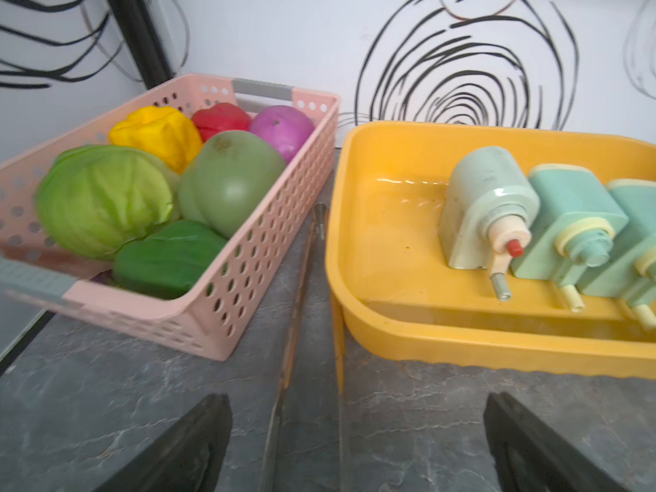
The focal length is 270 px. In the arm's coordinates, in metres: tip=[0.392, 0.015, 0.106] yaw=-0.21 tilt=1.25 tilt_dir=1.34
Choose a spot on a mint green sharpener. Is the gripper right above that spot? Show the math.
Mint green sharpener: at (578, 222)
Where the gripper would land: (346, 462)
Error right in the image: about 0.166 m
Error up in the image: about 0.122 m
Image right, in the arm's axes = (cos(yaw), sin(yaw)) = (cos(-0.21), sin(-0.21)) = (0.978, -0.208)
Image up, in the arm's axes = (-sin(yaw), cos(yaw)) = (0.208, 0.978)
Move = error right * image right + error up * image up = 0.166 * (0.978, -0.208) + 0.122 * (0.208, 0.978) = (0.188, 0.085) m
New position = tip + move = (0.392, 0.015) + (0.188, 0.085) = (0.580, 0.100) m
Distance to move = sqrt(0.188^2 + 0.085^2) = 0.206 m
Lined up (within 0.02 m)? 0.206 >= 0.02, so no
